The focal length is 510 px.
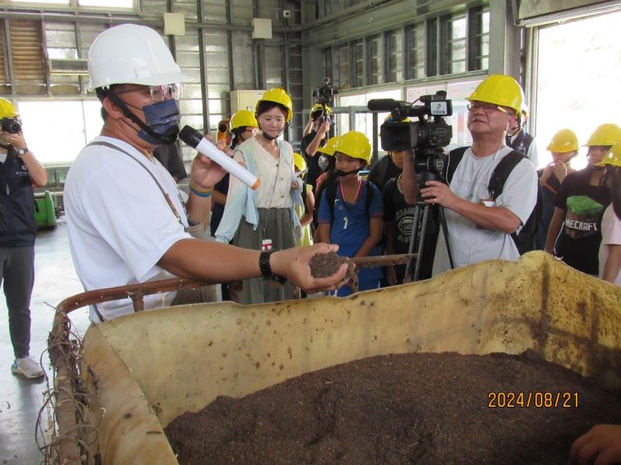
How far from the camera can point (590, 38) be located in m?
5.17

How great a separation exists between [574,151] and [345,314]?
11.6ft

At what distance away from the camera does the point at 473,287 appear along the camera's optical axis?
5.52 ft

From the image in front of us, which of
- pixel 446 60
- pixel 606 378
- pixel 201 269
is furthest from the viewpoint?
pixel 446 60

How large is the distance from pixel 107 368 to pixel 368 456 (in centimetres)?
62

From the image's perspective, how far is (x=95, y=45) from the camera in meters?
1.42

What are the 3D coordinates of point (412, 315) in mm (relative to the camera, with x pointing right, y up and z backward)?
(325, -263, -1611)

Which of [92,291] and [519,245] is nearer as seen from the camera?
[92,291]

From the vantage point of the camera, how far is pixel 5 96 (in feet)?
30.2

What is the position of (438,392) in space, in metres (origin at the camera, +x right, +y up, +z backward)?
(0.35, -0.44, -1.40)

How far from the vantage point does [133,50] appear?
138 centimetres

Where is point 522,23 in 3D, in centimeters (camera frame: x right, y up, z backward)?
(233, 229, -555)

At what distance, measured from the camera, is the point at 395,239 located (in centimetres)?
311

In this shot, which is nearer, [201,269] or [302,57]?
[201,269]

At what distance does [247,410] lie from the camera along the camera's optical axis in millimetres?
1339

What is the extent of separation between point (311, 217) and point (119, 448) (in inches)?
123

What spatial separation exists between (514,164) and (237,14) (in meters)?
10.2

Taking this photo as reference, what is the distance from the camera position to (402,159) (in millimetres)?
3297

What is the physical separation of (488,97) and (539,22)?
13.0 feet

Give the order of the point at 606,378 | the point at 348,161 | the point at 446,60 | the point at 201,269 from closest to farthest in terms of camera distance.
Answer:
1. the point at 201,269
2. the point at 606,378
3. the point at 348,161
4. the point at 446,60

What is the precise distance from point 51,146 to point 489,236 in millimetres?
9680

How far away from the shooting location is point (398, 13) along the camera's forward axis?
27.6 ft
